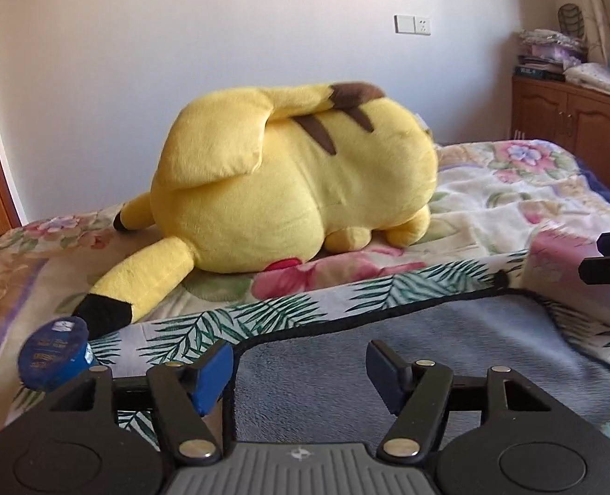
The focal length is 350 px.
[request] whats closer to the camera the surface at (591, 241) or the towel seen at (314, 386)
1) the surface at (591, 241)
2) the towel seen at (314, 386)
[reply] 2)
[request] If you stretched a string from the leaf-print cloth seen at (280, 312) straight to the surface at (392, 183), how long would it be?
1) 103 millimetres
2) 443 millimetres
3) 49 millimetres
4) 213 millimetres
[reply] 4)
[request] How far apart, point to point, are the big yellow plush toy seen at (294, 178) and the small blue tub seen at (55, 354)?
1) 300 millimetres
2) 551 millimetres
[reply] 1)
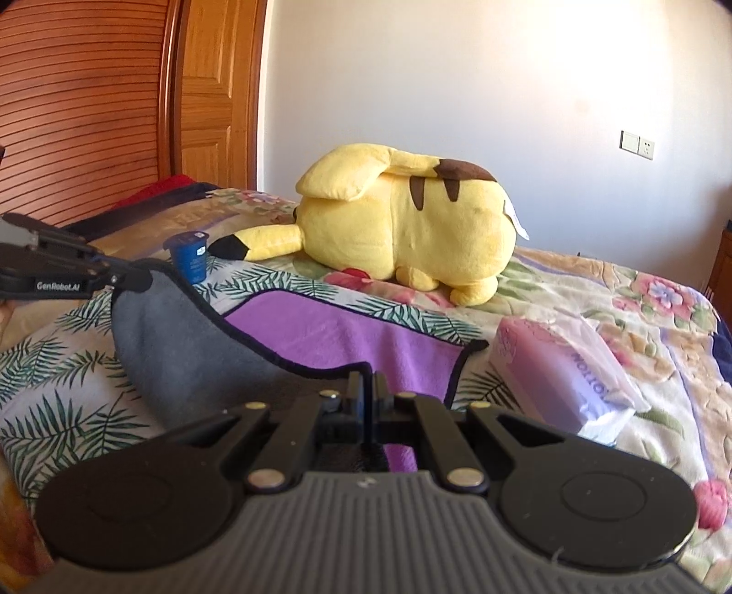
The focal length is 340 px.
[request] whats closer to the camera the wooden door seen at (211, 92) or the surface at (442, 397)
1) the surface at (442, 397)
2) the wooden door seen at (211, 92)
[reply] 1)
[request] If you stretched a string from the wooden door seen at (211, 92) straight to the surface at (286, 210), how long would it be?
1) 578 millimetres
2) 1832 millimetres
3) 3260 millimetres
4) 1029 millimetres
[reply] 4)
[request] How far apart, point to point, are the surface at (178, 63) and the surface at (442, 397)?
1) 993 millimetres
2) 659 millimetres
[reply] 1)
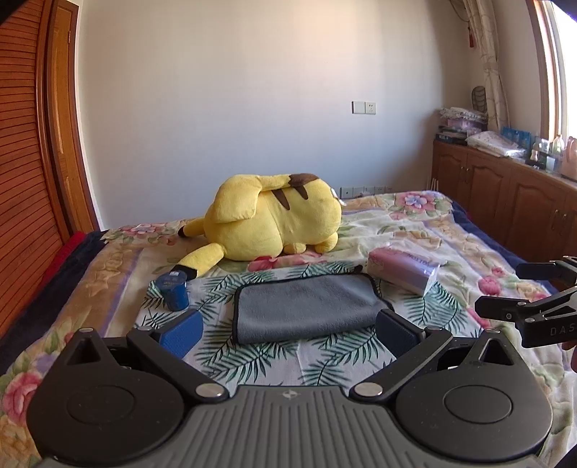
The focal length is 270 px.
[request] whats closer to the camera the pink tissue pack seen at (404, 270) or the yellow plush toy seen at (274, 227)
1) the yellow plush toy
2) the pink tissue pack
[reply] 2)
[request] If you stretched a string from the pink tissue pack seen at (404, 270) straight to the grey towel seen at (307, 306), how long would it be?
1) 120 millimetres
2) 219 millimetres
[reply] 2)
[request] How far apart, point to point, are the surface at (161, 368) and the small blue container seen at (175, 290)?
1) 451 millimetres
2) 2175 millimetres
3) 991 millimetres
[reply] 1)
